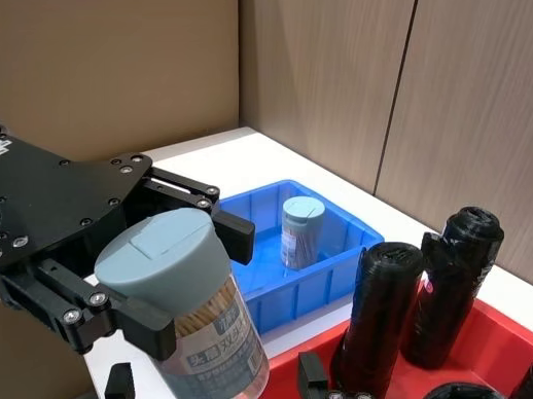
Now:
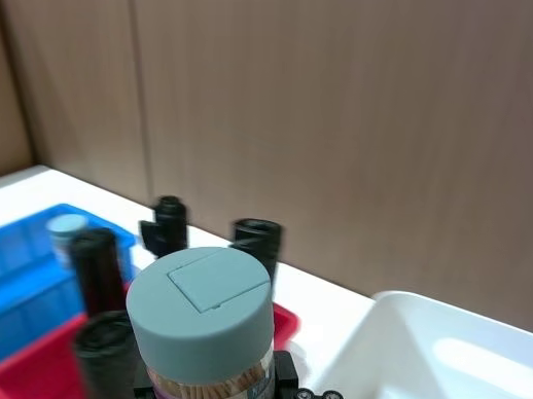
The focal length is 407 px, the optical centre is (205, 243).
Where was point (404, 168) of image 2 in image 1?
out of view
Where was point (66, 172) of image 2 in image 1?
[275, 139]
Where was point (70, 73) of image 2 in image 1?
[312, 31]
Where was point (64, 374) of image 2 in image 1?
hidden
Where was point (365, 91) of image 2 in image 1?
out of view
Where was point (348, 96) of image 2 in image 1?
out of view
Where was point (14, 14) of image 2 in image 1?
out of view
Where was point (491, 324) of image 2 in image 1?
out of view
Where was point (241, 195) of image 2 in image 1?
[522, 207]
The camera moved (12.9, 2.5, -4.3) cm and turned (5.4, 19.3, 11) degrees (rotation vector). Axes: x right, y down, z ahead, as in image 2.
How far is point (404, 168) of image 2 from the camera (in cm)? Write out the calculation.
In image 1: out of view, so can't triangulate
Depth by eye ≈ 43.0 cm
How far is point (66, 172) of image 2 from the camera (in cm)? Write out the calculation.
In image 1: (275, 139)
Lens distortion: small
With the camera's turn undone = (275, 139) rotated by (-5.4, -19.3, -11) degrees = (120, 180)
Shift in x = 120 − 66 = 54 px
Pixels from centre = 120 − 205 = -85 px
Depth = (focal length × move right − pixels from centre × move ahead) / shift = (407 × 12.9 − (-85) × (-4.3)) / 54 = (5250.3 − 365.5) / 54 = 4884.8 / 54 = 90.5 cm
